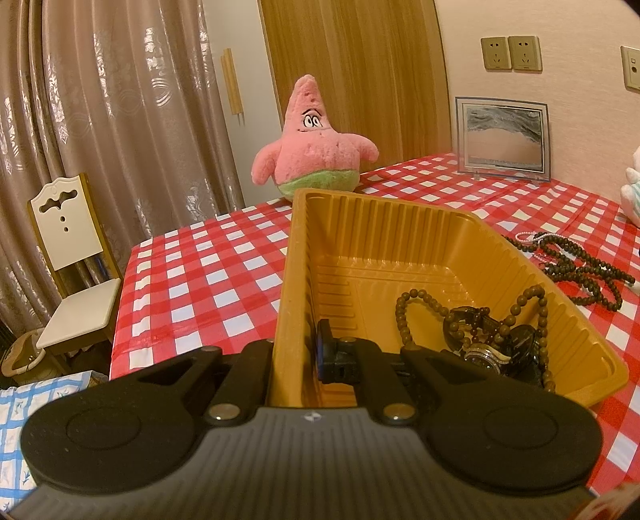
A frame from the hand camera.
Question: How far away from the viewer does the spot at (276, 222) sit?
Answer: 51.8 cm.

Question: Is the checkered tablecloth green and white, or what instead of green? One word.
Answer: Red

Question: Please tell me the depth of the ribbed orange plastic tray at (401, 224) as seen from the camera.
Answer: 31.6 cm.

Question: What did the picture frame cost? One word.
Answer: Unknown

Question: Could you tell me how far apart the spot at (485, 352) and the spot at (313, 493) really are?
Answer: 16.2 cm.

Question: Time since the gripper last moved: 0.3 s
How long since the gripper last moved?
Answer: 0.3 seconds

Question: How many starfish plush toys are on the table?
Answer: There is one starfish plush toy.

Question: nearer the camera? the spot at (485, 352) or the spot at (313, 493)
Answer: The spot at (313, 493).

